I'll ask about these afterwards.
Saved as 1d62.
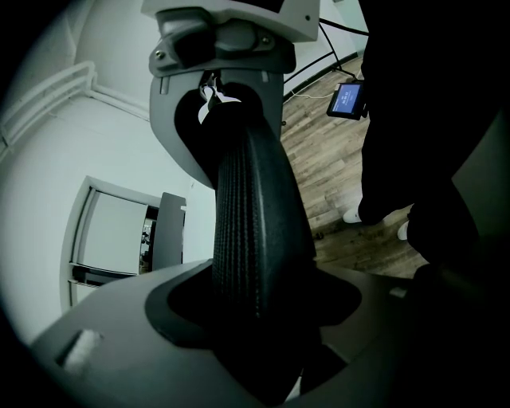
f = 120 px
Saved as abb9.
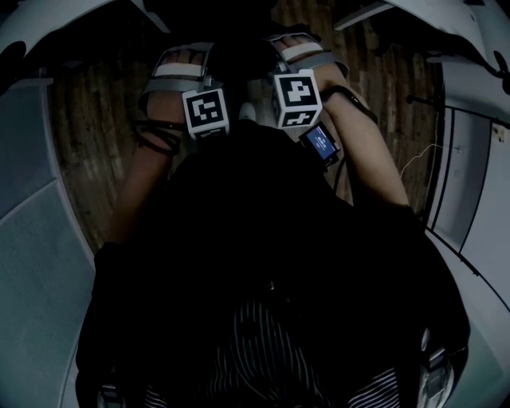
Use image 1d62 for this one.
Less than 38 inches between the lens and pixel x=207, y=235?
Yep

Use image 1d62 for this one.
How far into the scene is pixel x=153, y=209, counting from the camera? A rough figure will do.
~45 inches

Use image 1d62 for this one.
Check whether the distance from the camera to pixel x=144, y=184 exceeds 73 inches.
Nope

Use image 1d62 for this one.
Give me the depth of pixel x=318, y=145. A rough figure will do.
~46 inches

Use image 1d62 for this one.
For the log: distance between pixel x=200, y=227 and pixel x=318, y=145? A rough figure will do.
~56 inches

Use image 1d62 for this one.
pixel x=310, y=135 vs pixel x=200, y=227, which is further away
Pixel x=310, y=135

